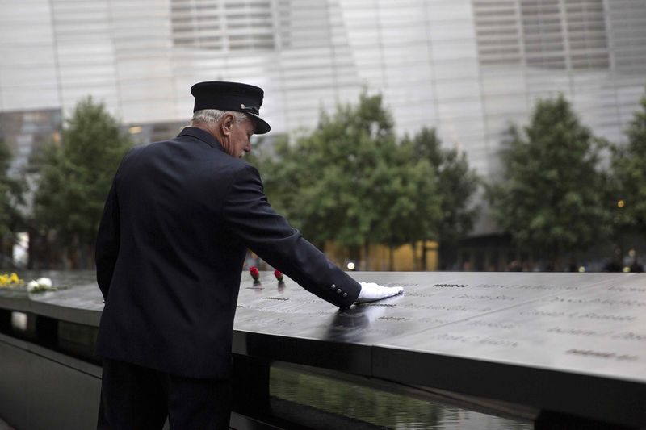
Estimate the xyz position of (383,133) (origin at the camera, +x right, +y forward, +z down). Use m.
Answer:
(2.76, 39.53, -3.74)

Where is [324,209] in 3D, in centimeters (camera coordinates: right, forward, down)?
(5, 3672, -24)

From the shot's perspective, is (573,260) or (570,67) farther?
(570,67)

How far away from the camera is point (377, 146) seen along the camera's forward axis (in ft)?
124

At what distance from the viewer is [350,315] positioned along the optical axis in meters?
3.35

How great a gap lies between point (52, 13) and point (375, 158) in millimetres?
27464

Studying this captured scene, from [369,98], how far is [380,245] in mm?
8108

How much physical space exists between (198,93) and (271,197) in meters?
38.4

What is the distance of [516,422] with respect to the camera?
2.96 meters

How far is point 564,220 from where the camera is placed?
3962 centimetres

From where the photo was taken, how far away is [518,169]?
41.9 metres

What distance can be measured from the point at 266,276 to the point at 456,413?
2926 millimetres

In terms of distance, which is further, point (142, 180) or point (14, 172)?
point (14, 172)

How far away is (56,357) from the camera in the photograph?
239 inches

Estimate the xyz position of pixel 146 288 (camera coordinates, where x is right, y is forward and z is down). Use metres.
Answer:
(-0.64, 3.15, 0.27)

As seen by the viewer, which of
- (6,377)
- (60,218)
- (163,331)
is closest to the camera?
(163,331)

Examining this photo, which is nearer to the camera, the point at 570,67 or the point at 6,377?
the point at 6,377

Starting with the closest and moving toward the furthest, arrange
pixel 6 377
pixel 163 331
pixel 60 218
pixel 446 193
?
pixel 163 331, pixel 6 377, pixel 60 218, pixel 446 193

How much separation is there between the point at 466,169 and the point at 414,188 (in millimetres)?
16291

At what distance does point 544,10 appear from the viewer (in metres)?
56.1

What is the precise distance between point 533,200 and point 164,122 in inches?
947

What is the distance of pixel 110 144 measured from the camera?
4184cm

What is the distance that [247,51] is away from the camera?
5438cm
